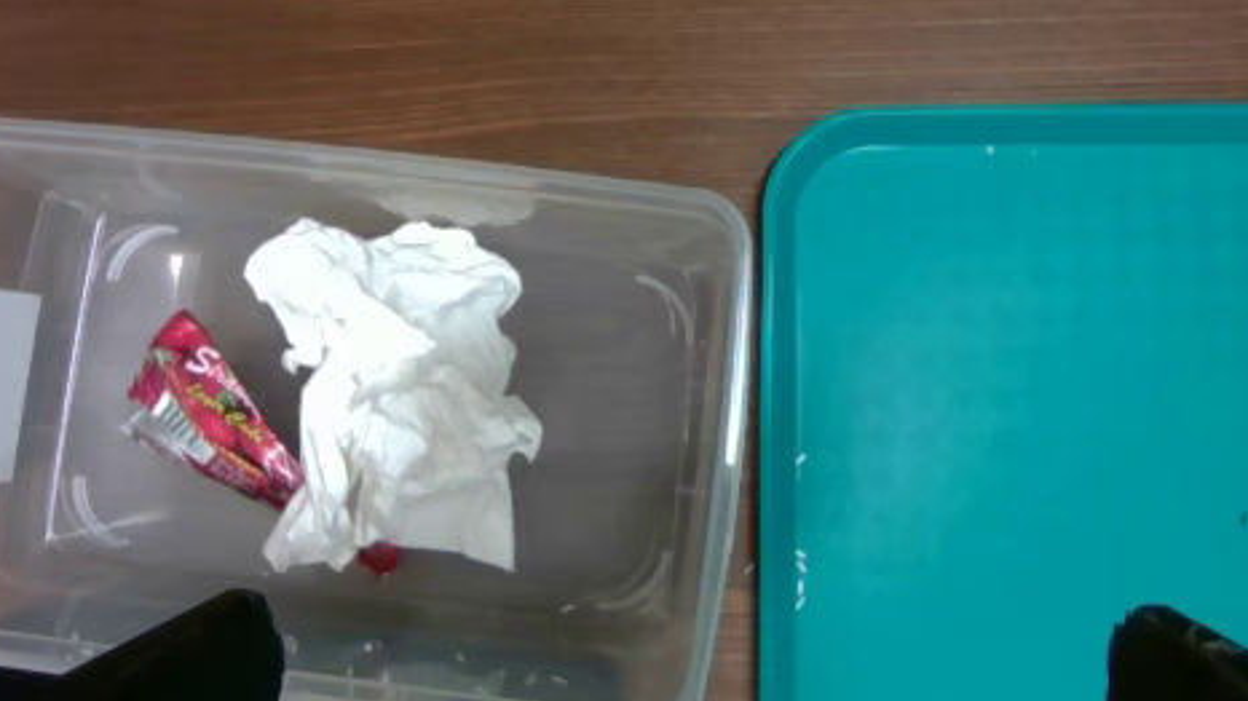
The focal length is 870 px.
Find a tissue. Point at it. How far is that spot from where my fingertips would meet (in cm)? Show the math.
Where the fingertips would meet: at (690, 639), depth ~ 9.5 cm
Tissue: at (389, 303), depth ~ 35.0 cm
Ahead = object depth - fingertip depth = 35.0 - 9.5 = 25.5 cm
Right of the fingertips ~ -12.4 cm
Down from the fingertips ~ -4.5 cm
Straight-line distance = sqrt(ahead**2 + right**2 + down**2) = sqrt(25.5**2 + (-12.4)**2 + (-4.5)**2) = 28.7 cm
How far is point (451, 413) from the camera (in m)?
0.346
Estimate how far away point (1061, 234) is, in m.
0.388
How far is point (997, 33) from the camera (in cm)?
40.1
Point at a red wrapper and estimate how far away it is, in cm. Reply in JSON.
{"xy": [199, 424], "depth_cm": 35.2}
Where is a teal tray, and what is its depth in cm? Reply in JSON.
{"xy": [1080, 290], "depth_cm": 38.5}
